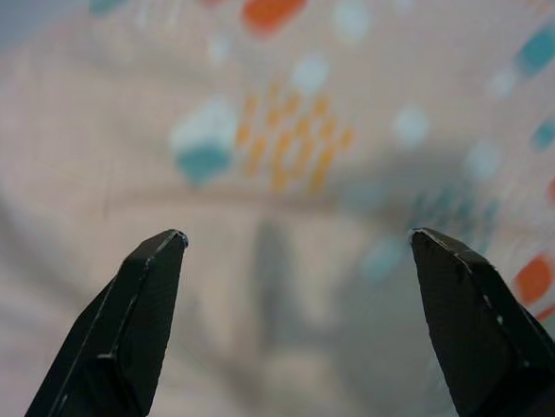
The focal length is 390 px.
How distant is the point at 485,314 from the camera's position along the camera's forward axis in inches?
2.96

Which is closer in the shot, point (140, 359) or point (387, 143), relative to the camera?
point (140, 359)

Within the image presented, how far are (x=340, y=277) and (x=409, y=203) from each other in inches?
2.12

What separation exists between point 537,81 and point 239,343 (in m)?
0.214

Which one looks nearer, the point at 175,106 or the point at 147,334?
the point at 147,334

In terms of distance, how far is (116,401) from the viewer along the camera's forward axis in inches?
2.85

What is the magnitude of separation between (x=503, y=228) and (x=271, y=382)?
150 millimetres

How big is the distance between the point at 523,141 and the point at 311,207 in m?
0.122

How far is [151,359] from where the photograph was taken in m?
0.084

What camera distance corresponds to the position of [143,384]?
7.9 centimetres

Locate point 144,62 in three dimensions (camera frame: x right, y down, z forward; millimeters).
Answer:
(-69, -75, 197)

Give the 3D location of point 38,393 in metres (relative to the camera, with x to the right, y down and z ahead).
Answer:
(-0.039, 0.030, 0.062)

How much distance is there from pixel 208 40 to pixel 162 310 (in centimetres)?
15.6

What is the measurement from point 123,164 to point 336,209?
11.1 cm

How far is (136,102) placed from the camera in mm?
195

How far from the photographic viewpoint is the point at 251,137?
7.84 inches

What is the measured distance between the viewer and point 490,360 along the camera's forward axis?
0.240ft

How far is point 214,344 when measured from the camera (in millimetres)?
202

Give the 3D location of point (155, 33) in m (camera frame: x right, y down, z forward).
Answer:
(-0.064, -0.091, 0.198)

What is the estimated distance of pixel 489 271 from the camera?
82 mm
